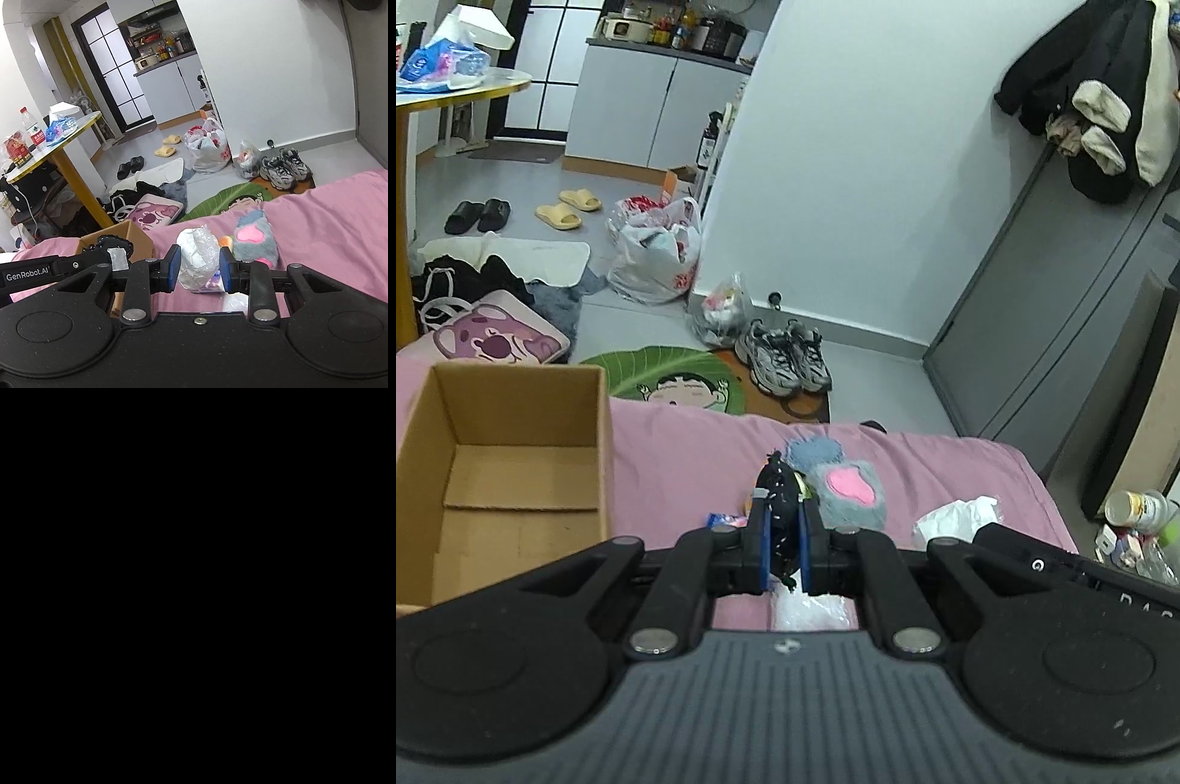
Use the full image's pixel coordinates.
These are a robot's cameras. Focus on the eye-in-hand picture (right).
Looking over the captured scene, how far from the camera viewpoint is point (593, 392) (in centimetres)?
33.1

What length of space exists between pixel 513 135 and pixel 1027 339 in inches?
118.26

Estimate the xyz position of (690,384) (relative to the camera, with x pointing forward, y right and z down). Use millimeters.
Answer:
(1146, -254, -20)

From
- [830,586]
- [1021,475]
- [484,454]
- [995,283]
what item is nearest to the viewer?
[830,586]

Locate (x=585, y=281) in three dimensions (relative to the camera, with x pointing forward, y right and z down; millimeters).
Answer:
(1310, -648, -359)

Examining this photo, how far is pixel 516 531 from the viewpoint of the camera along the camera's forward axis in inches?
11.34

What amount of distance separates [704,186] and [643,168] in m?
0.987

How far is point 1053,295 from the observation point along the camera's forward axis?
43.74 inches

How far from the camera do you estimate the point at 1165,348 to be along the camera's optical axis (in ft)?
1.670

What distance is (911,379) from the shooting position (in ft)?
5.141

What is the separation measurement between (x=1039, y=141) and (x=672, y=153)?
5.740 feet

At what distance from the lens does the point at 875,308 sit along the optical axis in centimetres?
151.3

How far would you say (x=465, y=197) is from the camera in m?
1.488

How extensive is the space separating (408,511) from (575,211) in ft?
5.791

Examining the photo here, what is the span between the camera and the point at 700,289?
1346mm

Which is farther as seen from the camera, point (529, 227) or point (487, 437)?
point (529, 227)

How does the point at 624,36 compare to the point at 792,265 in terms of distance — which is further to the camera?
the point at 624,36
